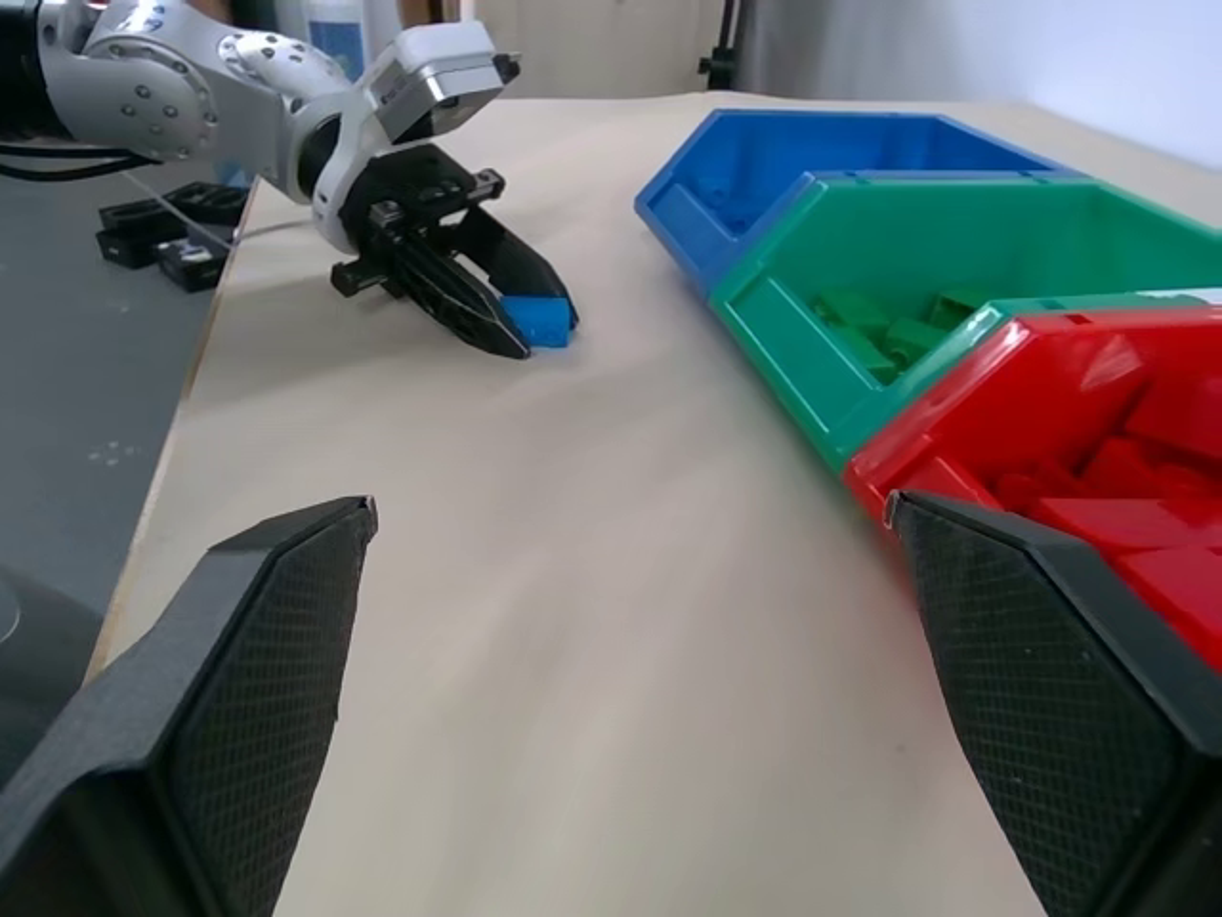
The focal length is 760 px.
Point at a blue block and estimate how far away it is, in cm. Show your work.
Pixel: (541, 321)
Edge pixels: (512, 322), (569, 322)
Apparent span = 569 - 512 = 57 px
Physical span ≈ 2.5 cm
Depth = focal length × physical span / apparent span = 760 × 2.5 / 57 = 33.3 cm
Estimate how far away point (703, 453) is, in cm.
27.4
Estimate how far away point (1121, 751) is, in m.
0.061
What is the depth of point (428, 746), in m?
0.176
